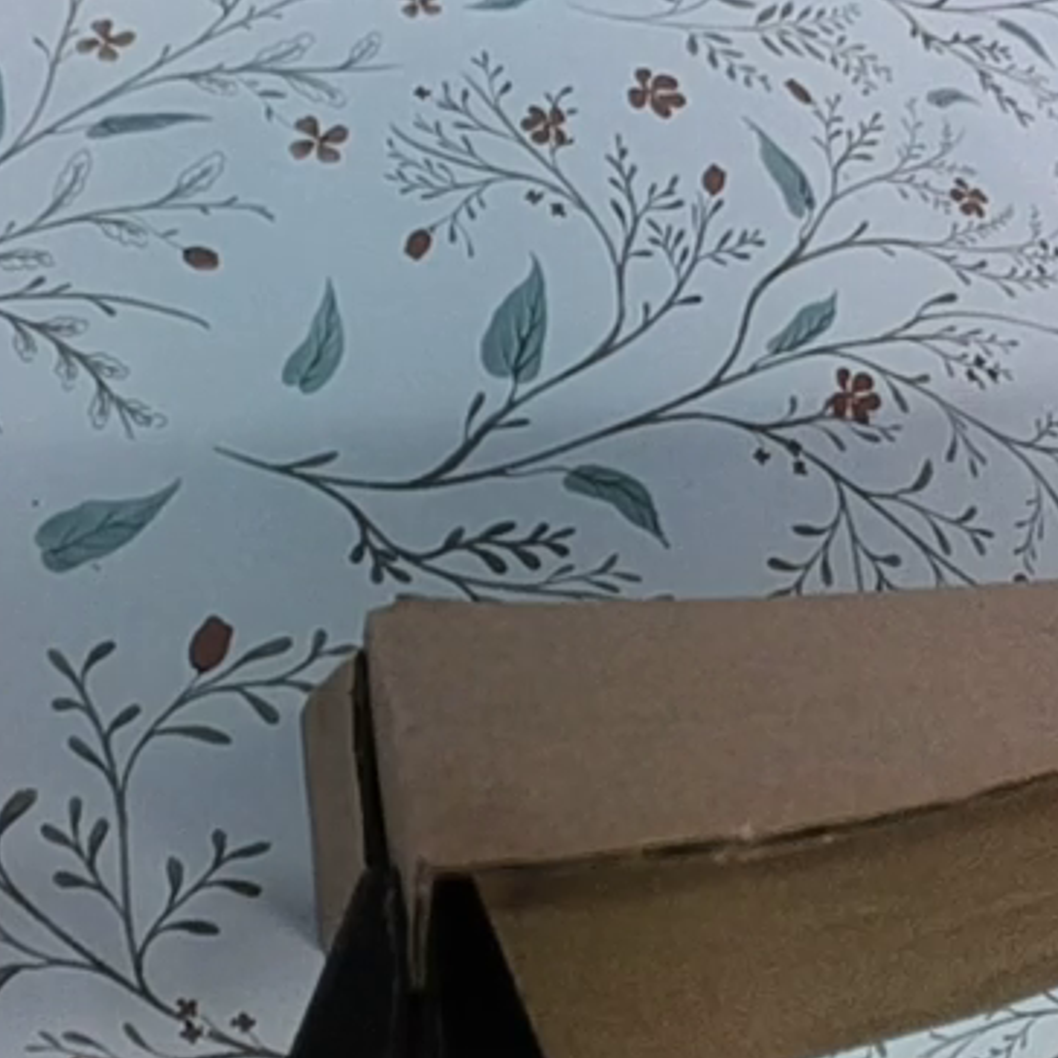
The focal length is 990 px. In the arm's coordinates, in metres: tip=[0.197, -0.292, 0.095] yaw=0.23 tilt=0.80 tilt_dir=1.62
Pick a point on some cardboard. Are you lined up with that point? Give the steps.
Cardboard: at (765, 835)
Spot straight below the gripper: (415, 913)
Error right in the image ~ 0.024 m
Error up in the image ~ 0.009 m
Image right, in the arm's axes = (cos(yaw), sin(yaw)) = (cos(0.23), sin(0.23)) = (0.974, 0.228)
Image up, in the arm's axes = (-sin(yaw), cos(yaw)) = (-0.228, 0.974)
Move = error right * image right + error up * image up = 0.024 * (0.974, 0.228) + 0.009 * (-0.228, 0.974) = (0.021, 0.014) m
New position = tip + move = (0.197, -0.292) + (0.021, 0.014) = (0.218, -0.278) m
Length of the move = sqrt(0.021**2 + 0.014**2) = 0.025 m
Lined up (within 0.02 m)? 0.025 >= 0.02, so no
